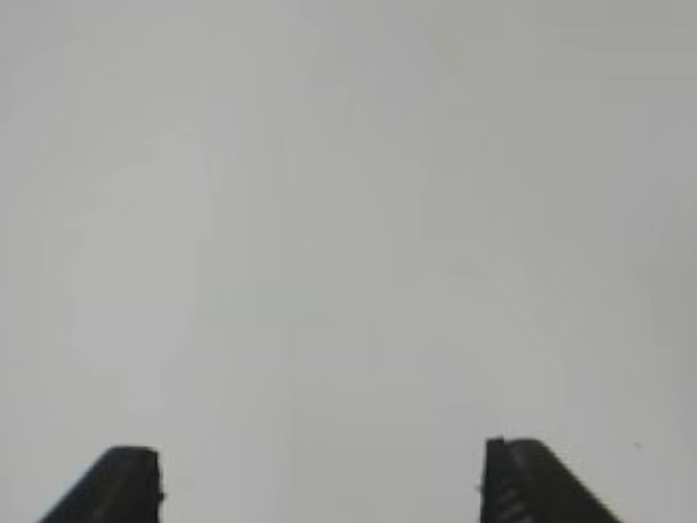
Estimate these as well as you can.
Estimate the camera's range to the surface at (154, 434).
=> I'd say 14.6 in.
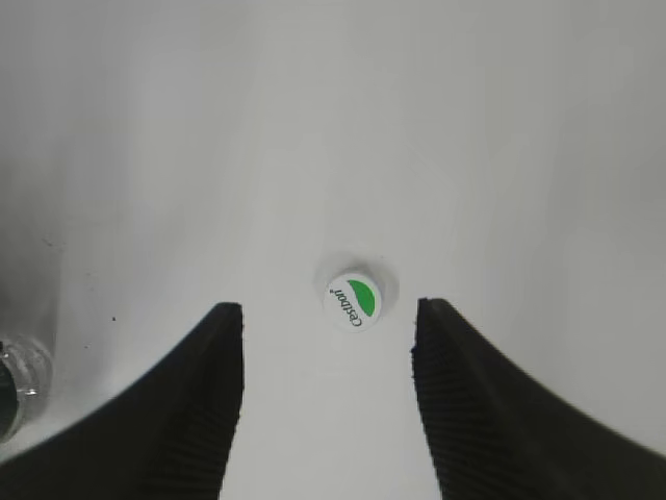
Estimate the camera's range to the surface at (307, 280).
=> I'd say 10.7 in.
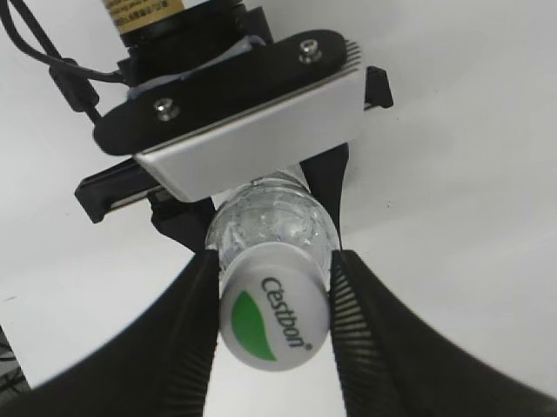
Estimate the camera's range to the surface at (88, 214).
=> I'd say 8.2 in.
